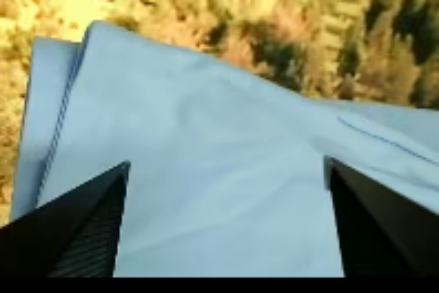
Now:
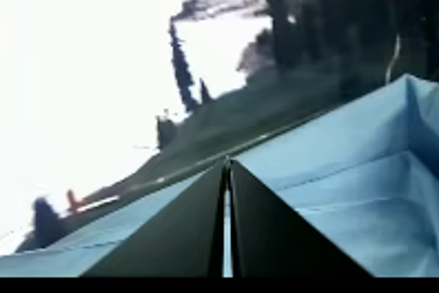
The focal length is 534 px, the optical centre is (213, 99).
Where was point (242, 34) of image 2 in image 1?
out of view
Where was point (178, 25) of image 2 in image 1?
out of view
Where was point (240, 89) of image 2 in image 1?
out of view
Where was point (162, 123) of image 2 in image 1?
out of view
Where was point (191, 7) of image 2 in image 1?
out of view
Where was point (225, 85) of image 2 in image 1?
out of view
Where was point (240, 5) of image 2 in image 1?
out of view
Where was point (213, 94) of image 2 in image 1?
out of view
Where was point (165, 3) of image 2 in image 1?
out of view
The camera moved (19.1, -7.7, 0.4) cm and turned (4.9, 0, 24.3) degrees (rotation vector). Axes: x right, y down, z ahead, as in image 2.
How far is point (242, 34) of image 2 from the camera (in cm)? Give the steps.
Same point in image 1: out of view, so can't triangulate
Depth ≈ 32.0 cm
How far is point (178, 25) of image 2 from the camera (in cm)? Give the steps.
Same point in image 1: out of view, so can't triangulate
Depth ≈ 30.0 cm
